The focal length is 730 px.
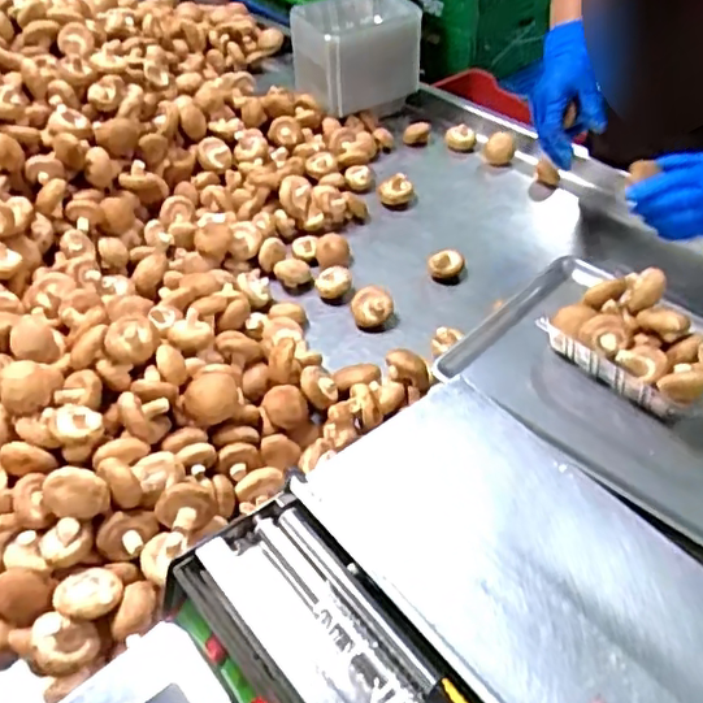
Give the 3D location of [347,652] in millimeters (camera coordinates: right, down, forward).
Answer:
(-2, 190, 463)

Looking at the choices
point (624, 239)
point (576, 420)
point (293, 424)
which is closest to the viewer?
point (576, 420)

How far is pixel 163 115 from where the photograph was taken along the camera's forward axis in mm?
1044

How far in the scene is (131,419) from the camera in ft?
2.22

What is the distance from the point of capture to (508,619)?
46.5 cm

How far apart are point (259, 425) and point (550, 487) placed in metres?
0.32

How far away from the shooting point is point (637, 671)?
442mm

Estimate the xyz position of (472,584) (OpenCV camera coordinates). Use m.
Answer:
(0.079, 0.151, 0.479)

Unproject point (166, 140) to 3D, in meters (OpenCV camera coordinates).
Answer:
(-0.263, -0.300, 1.044)

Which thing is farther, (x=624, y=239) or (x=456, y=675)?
(x=624, y=239)

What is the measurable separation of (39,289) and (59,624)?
386mm

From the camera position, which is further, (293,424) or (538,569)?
(293,424)

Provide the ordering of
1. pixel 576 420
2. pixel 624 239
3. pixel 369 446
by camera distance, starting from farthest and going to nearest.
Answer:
pixel 624 239
pixel 576 420
pixel 369 446

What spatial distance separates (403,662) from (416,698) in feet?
0.08

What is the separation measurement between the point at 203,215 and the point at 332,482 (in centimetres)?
55.6

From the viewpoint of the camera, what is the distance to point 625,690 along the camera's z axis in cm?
43.4

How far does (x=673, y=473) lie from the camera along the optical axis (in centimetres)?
61.4

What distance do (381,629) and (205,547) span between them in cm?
13.5

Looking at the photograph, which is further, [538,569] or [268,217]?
[268,217]

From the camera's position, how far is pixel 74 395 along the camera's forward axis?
69.4 centimetres

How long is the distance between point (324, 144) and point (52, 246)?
431mm

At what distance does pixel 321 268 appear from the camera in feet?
3.12

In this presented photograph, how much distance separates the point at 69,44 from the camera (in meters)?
1.00
